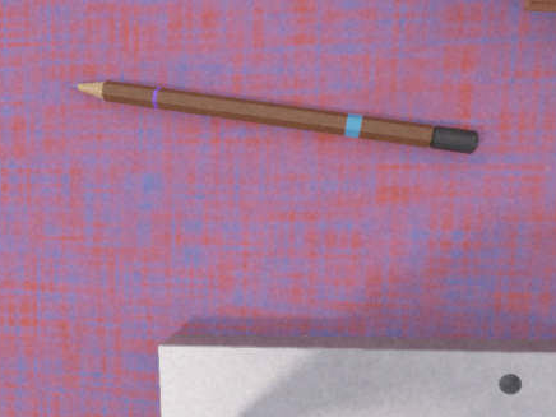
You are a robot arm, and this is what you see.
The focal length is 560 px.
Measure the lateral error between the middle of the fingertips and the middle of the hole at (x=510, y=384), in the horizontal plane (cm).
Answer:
7.9
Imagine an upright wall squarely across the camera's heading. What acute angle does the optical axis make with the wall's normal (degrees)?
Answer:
83
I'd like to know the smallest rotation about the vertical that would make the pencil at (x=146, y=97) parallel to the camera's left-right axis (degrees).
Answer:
10
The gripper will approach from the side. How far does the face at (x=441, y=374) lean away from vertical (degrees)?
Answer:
90
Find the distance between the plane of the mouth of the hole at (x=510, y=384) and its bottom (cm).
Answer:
0.7
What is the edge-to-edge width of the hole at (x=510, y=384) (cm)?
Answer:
0.7
